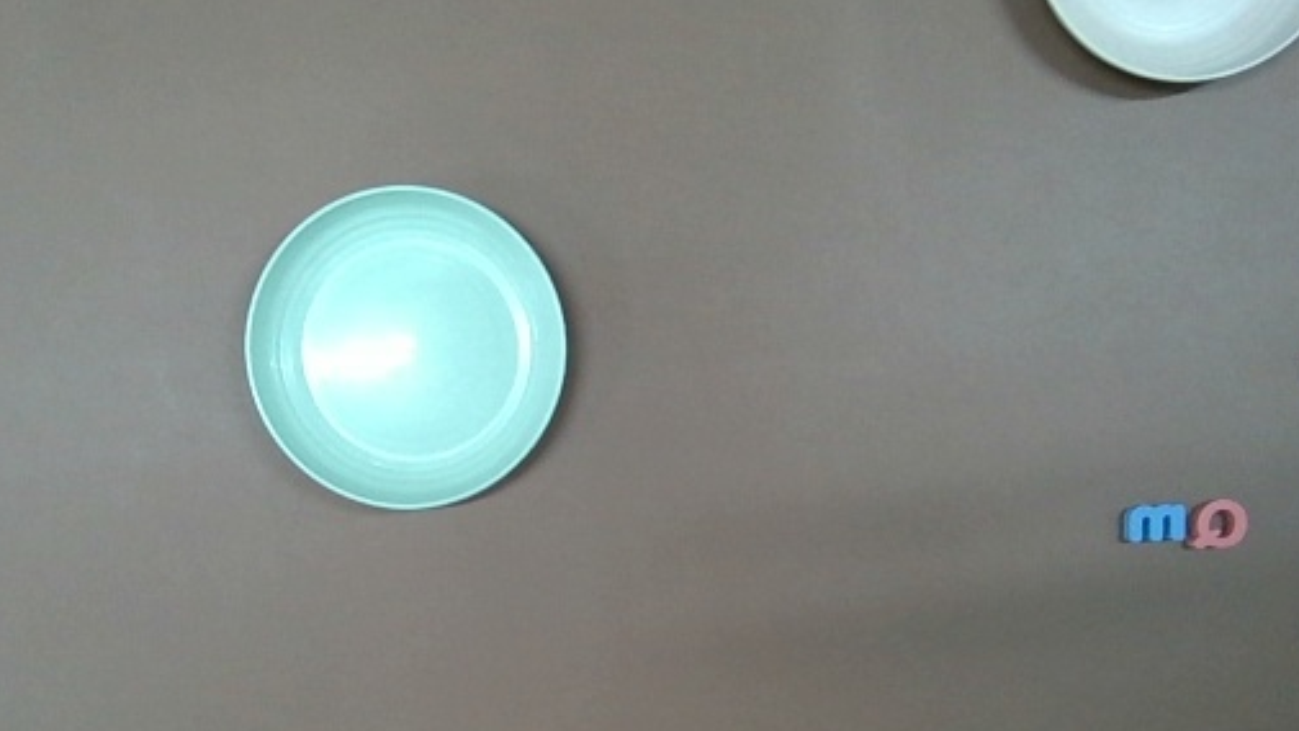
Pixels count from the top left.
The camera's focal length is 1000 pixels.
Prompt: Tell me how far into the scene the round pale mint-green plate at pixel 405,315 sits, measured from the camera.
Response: 63.8 centimetres

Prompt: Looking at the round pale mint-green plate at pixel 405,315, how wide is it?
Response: 19.8 centimetres

